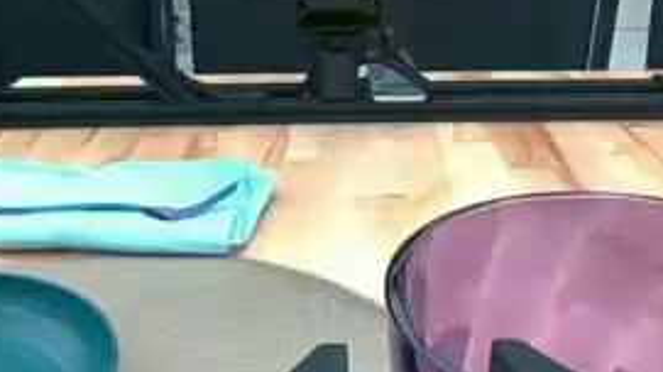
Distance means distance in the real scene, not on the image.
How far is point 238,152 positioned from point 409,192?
0.165m

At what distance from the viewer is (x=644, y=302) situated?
17.0 cm

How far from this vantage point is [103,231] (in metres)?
0.522

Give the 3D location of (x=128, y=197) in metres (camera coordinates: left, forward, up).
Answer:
(0.145, 0.568, -0.009)

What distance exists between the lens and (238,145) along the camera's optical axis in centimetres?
69.4

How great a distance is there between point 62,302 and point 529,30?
127.5 cm

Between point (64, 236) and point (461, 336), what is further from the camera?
point (64, 236)

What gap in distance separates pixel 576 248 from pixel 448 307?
0.114ft

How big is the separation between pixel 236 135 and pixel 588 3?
3.385 feet

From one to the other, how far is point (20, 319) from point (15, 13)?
1191 mm

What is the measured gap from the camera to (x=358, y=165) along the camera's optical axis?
0.643 m

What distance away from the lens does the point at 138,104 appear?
77.1cm

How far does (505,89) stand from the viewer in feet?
2.658

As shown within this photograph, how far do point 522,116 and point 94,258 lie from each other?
43.4cm

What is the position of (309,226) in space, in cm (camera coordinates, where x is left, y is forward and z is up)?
(1.5, 53.7, -2.8)

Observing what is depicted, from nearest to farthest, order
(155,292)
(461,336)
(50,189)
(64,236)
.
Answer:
(461,336)
(155,292)
(64,236)
(50,189)

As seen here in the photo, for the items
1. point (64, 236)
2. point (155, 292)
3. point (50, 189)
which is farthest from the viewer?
point (50, 189)

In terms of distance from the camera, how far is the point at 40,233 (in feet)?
1.706

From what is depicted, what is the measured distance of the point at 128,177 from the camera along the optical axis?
60.0 cm

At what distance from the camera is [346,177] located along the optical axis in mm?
621

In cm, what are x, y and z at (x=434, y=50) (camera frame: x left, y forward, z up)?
(-19.2, 149.7, 25.1)

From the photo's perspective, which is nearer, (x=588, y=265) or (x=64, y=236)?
(x=588, y=265)
